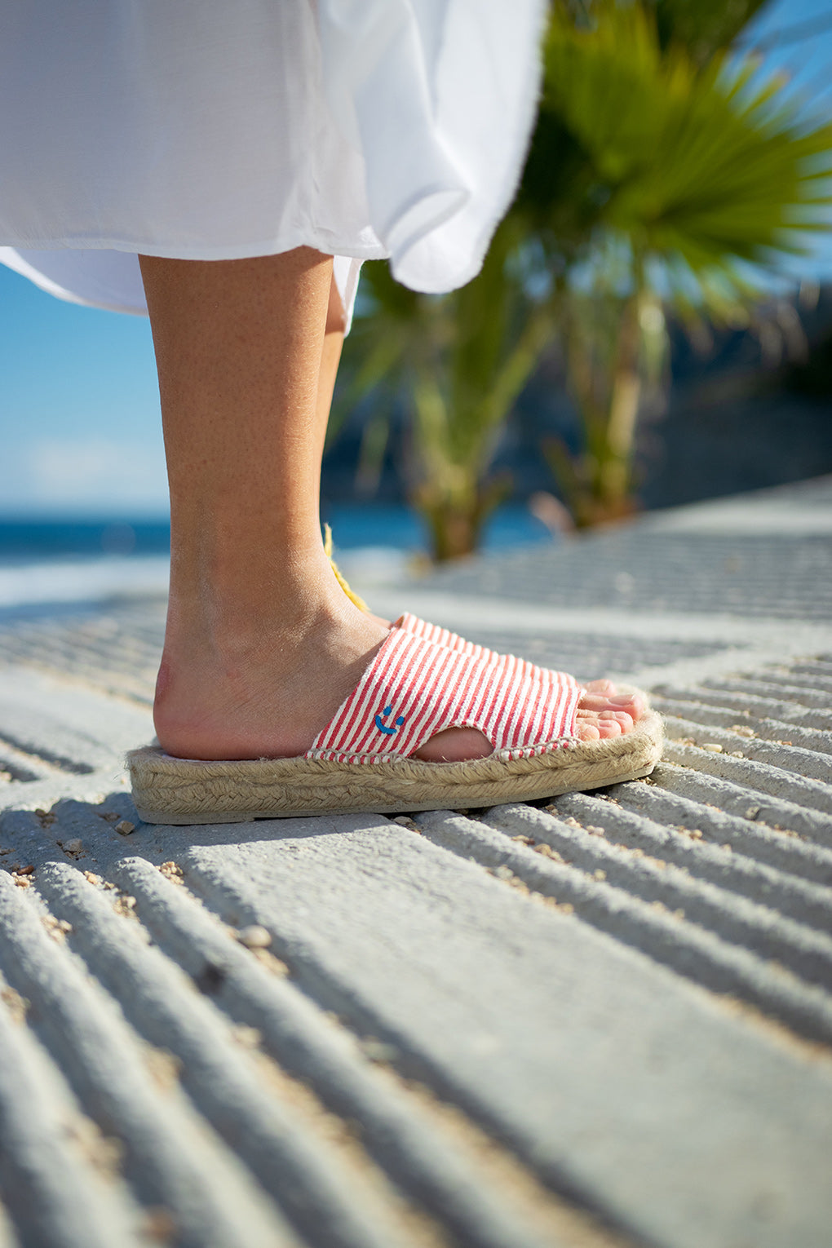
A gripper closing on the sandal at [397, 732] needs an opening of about 89 millimeters.
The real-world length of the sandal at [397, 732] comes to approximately 256 millimeters.
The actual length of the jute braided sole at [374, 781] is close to 254 millimeters.
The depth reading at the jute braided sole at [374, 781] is 582 millimeters.
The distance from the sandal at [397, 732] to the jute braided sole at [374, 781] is 26 millimeters.
